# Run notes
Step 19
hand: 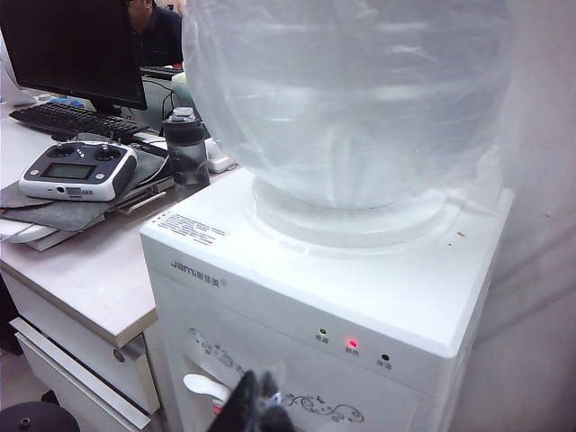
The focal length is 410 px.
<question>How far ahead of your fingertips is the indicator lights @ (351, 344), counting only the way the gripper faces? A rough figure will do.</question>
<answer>The indicator lights @ (351, 344): 0.14 metres.</answer>
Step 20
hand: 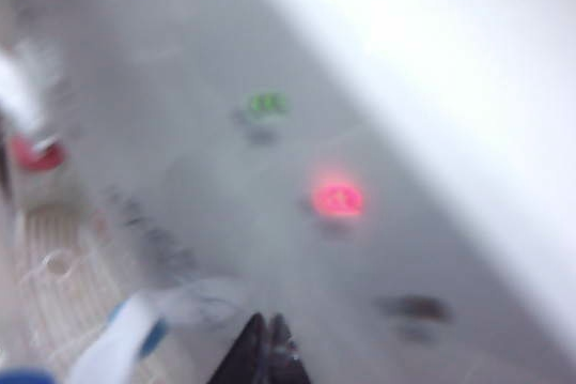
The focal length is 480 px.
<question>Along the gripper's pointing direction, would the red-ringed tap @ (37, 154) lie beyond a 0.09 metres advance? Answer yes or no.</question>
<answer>Yes</answer>
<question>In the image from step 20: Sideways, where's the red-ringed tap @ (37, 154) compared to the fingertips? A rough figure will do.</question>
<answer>Close to 0.13 metres left.</answer>
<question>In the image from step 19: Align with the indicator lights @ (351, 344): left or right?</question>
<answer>The indicator lights @ (351, 344)? right.</answer>
